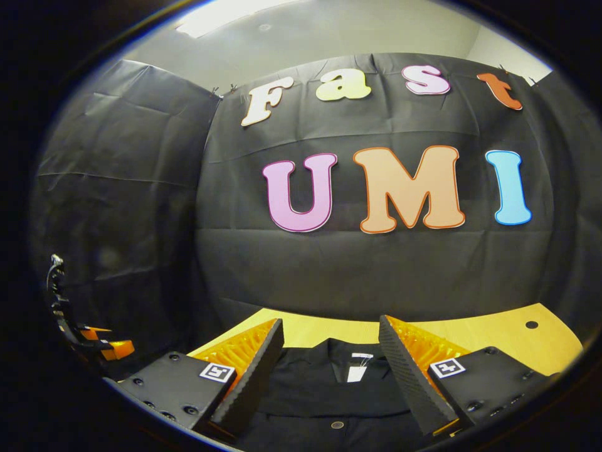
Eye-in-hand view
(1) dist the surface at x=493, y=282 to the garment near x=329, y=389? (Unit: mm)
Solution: Measured point to point, the surface at x=493, y=282 and the garment near x=329, y=389 are 603 mm apart.
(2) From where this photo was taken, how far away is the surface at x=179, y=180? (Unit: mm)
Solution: The surface at x=179, y=180 sits 838 mm from the camera.
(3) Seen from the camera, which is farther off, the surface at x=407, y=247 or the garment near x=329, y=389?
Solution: Out of the surface at x=407, y=247 and the garment near x=329, y=389, the one further from the camera is the surface at x=407, y=247.
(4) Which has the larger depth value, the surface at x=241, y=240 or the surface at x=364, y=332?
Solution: Between the surface at x=241, y=240 and the surface at x=364, y=332, the object deeper in the scene is the surface at x=241, y=240.
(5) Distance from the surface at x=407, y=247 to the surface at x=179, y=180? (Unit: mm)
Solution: Between the surface at x=179, y=180 and the surface at x=407, y=247, the distance is 992 mm.
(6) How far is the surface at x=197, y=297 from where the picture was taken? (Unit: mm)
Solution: Looking through the camera, the surface at x=197, y=297 is about 867 mm away.
